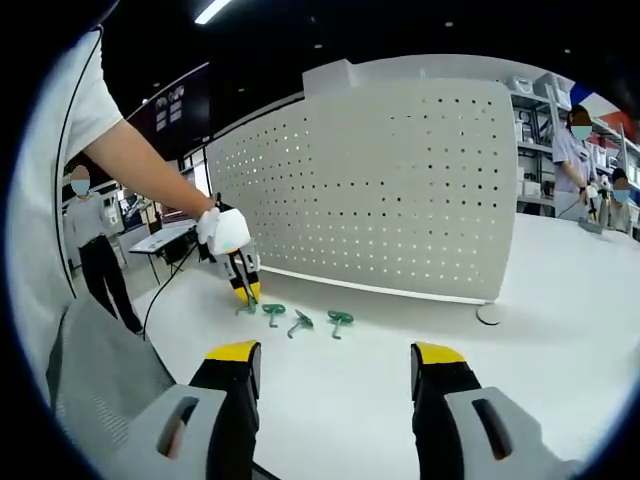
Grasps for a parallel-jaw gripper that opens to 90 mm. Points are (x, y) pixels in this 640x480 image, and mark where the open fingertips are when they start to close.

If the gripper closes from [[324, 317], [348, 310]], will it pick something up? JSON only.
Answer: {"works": false, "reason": "slips"}

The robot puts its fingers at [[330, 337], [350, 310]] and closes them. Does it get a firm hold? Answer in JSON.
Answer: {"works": true}

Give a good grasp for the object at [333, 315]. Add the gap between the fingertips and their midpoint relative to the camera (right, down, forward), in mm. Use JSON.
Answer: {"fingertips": [[325, 329], [353, 312]], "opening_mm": 59, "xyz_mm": [14, 122, 330]}

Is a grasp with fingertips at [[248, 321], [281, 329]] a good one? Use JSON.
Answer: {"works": false, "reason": "misses"}

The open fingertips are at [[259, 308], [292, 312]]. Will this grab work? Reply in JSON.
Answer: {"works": true}

